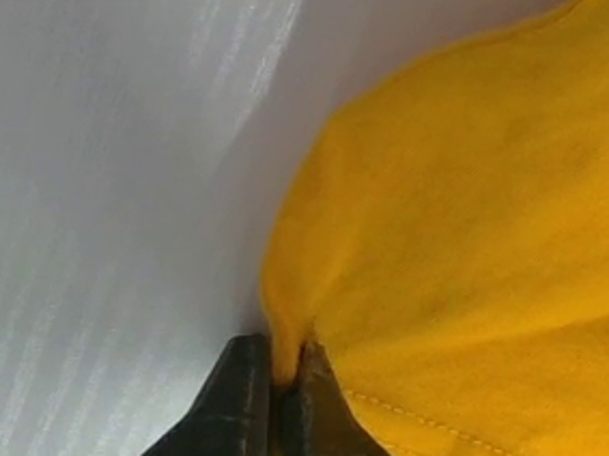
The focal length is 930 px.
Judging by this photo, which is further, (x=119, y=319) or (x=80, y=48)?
(x=119, y=319)

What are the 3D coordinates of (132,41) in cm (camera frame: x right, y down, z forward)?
(-2.3, -2.4, 12.2)

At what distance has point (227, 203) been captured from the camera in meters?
0.136

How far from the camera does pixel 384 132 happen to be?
133 mm

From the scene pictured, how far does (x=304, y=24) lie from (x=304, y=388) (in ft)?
0.157

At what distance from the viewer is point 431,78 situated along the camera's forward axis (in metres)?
0.131

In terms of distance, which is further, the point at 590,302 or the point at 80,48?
the point at 590,302

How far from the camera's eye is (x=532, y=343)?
0.505ft

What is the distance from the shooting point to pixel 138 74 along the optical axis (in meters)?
0.124

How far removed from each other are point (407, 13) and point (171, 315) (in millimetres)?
58

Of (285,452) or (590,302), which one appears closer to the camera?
(285,452)

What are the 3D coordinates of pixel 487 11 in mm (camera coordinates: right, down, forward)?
(25, -29, 127)

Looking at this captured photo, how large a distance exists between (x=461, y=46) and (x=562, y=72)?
0.015 meters

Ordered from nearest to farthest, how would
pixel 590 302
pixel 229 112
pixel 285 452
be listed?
pixel 285 452 < pixel 229 112 < pixel 590 302

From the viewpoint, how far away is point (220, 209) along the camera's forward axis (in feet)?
0.447

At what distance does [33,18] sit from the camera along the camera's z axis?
118 millimetres

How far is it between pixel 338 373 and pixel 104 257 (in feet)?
0.139

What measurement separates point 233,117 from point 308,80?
1.2cm

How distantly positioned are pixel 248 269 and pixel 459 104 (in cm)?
4.0

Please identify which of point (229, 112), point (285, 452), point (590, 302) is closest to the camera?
point (285, 452)

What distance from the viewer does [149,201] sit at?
13.4cm

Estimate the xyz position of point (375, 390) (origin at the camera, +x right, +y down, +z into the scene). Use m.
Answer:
(0.012, 0.027, 0.154)

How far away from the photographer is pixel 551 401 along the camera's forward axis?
0.159 m
